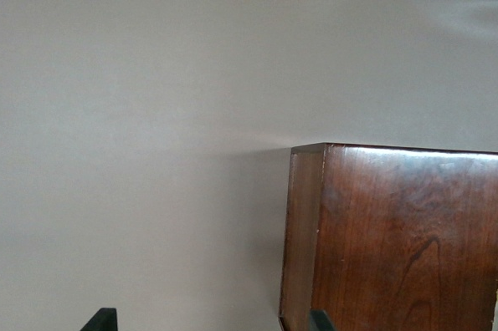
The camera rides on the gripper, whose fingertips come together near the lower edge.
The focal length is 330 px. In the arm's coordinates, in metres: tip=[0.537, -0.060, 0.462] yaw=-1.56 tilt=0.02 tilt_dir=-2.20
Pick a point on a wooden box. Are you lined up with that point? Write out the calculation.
Wooden box: at (397, 259)
Spot straight below the gripper: (223, 211)
Gap right in the image ≈ 0.235 m
Gap up in the image ≈ -0.042 m
Image right, in the arm's axes = (cos(yaw), sin(yaw)) = (cos(-1.56), sin(-1.56)) = (0.011, -1.000)
Image up, in the arm's axes = (-sin(yaw), cos(yaw)) = (1.000, 0.011)
Move = gap right * image right + gap up * image up = 0.235 * (0.011, -1.000) + (-0.042) * (1.000, 0.011) = (-0.039, -0.235) m
Target = tip + move = (0.537, -0.060) + (-0.039, -0.235) = (0.498, -0.295) m
Distance to move = sqrt((-0.039)^2 + (-0.235)^2) = 0.238 m
Lined up (within 0.02 m)? 0.238 >= 0.02, so no
